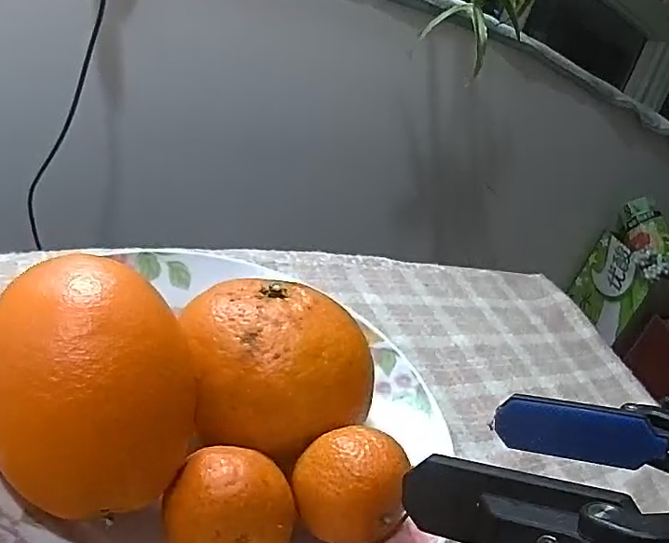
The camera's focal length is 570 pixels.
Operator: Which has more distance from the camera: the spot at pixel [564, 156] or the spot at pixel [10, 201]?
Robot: The farther one is the spot at pixel [564, 156].
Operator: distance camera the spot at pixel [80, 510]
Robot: Roughly 12.6cm.
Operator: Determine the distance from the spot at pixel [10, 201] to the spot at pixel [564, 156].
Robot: approx 62.3cm
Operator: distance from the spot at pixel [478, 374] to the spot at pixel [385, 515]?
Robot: About 17.5cm apart.
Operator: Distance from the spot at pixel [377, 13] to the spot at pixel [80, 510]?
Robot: Straight line: 47.1cm.
